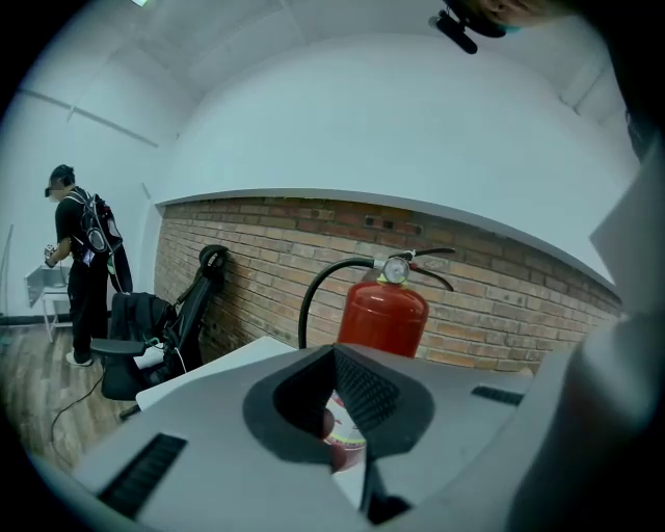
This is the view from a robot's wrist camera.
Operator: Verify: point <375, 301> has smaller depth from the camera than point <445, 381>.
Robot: no
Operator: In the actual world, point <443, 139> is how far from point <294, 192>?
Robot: 60.7 cm
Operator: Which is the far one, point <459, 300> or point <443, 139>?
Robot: point <459, 300>
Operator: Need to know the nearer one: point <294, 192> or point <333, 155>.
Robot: point <333, 155>
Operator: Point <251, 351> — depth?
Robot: 56.9 cm
